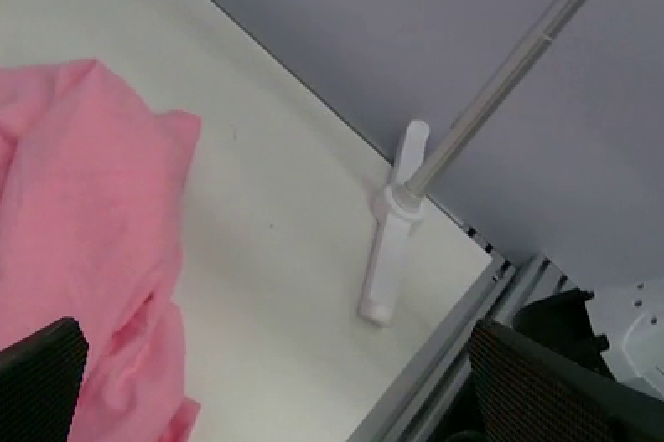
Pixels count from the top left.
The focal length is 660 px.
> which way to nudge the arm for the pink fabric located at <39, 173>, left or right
Left.
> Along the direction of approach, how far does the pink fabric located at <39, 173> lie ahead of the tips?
24.1 centimeters.
